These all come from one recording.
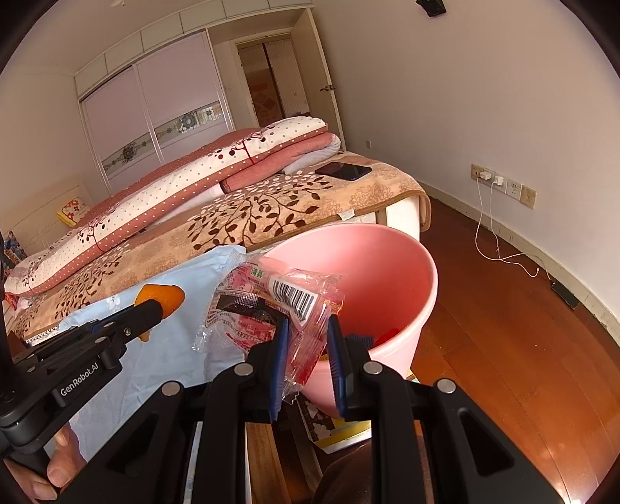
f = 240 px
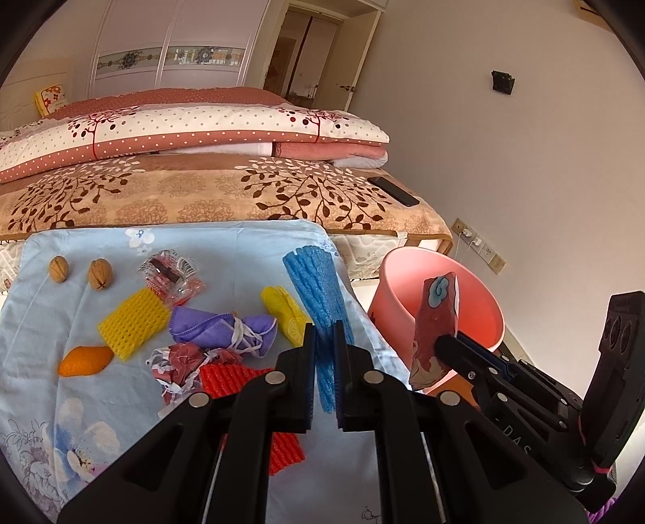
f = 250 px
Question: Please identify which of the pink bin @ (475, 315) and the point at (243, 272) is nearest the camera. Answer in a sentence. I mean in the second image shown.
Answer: Comparing how far the pink bin @ (475, 315) and the point at (243, 272) are from the camera, the nearer is the point at (243, 272).

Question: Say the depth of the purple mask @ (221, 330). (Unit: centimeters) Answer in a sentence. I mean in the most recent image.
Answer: Along the camera's viewing axis, the purple mask @ (221, 330) is 18.9 cm out.

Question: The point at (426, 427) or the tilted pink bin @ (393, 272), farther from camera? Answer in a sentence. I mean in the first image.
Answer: Between the tilted pink bin @ (393, 272) and the point at (426, 427), the one that lies farther from the camera is the tilted pink bin @ (393, 272).

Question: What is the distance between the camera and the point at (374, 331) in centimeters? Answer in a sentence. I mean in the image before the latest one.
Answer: The distance between the lens and the point at (374, 331) is 40.5 cm.

